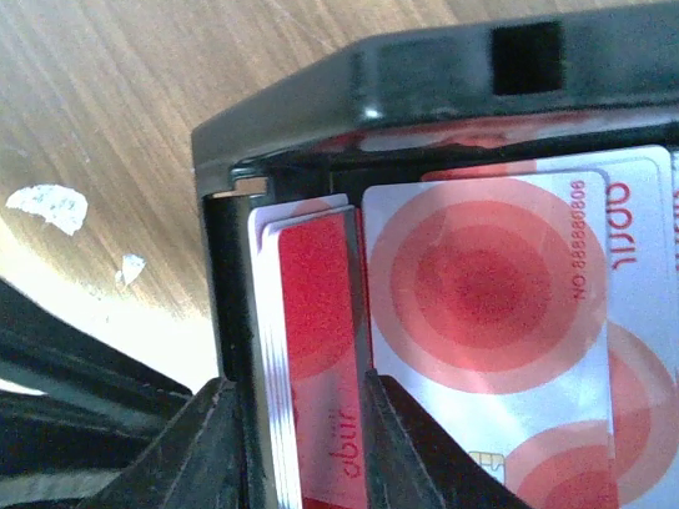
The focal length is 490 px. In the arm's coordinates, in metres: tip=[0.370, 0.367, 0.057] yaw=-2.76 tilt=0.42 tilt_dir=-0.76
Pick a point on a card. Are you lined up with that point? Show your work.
Card: pixel (489, 267)
Where the gripper would land: (301, 403)
Gap right in the picture ≈ 0.040 m
Gap up in the picture ≈ 0.023 m
Picture right, in the arm's axes = (cos(yaw), sin(yaw)) = (cos(-2.76), sin(-2.76)) = (-0.928, -0.372)
Picture up, in the arm's axes = (-sin(yaw), cos(yaw)) = (0.372, -0.928)
Move = gap right × picture right + gap up × picture up = 0.040 × (-0.928, -0.372) + 0.023 × (0.372, -0.928) = (-0.029, -0.036) m
Goal = tip + move = (0.370, 0.367) + (-0.029, -0.036) = (0.341, 0.331) m
Distance to move = √((-0.029)² + (-0.036)²) = 0.046 m
Lined up (within 0.02 m)? 0.046 ≥ 0.02, so no
